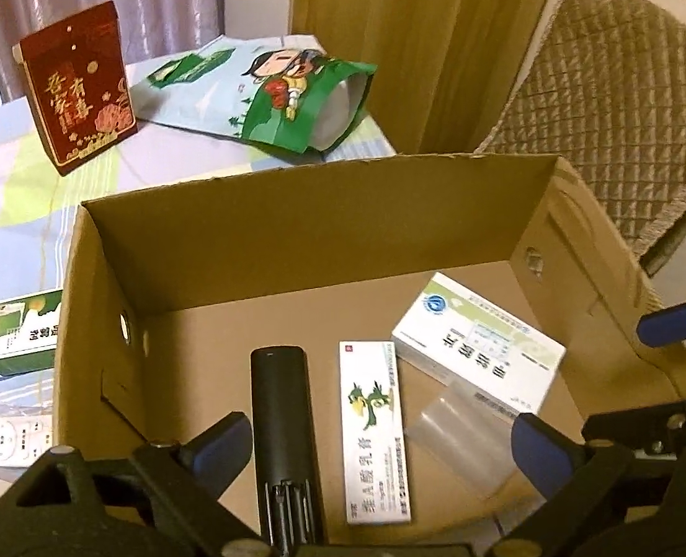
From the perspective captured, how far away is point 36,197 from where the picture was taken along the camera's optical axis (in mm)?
412

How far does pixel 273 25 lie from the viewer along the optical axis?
73.7cm

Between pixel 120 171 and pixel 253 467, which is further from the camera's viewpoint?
pixel 120 171

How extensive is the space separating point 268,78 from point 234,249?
229mm

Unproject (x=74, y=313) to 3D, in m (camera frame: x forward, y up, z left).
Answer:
(0.208, -0.016, 0.138)

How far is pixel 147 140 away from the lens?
472mm

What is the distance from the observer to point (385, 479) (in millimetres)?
259

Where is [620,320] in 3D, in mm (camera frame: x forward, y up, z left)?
(261, -25, -179)

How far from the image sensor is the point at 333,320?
0.356 metres

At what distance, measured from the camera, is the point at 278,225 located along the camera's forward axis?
304 millimetres

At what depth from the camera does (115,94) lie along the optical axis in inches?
16.61

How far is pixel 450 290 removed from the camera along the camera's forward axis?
1.144 ft

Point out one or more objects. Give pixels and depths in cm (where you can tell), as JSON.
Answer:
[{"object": "quilted chair", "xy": [634, 96], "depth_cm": 55.7}, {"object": "red gift box", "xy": [77, 92], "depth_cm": 38.4}, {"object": "clear plastic cup", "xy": [464, 437]}, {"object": "long white ointment box", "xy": [374, 432], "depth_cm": 27.7}, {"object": "green snack bag", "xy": [268, 96], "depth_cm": 43.8}, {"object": "black remote", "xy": [285, 437], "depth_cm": 28.8}]

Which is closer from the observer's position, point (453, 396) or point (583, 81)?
point (453, 396)

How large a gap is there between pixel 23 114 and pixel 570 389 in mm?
724

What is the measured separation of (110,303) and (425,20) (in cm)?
69.9

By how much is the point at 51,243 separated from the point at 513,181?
1.345 ft
